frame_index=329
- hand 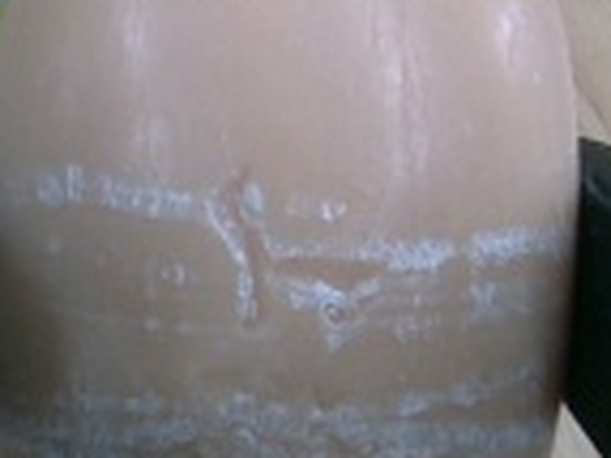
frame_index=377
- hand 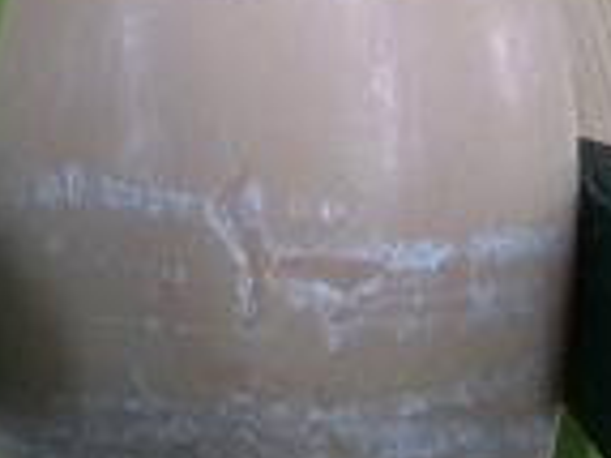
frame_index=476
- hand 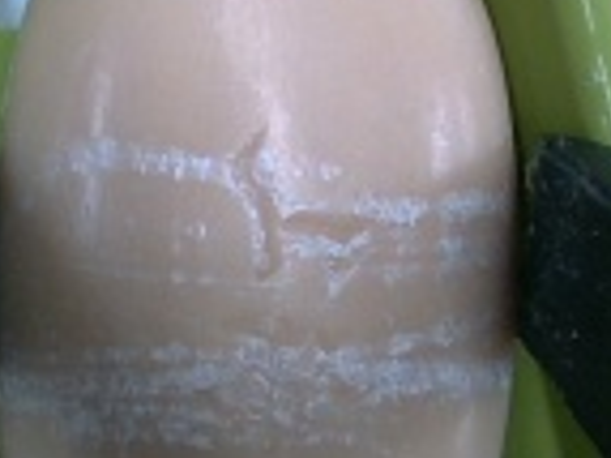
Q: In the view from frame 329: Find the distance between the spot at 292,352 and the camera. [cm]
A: 7.7
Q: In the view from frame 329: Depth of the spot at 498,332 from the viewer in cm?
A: 8.4
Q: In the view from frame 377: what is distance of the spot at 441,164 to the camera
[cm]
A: 7.9
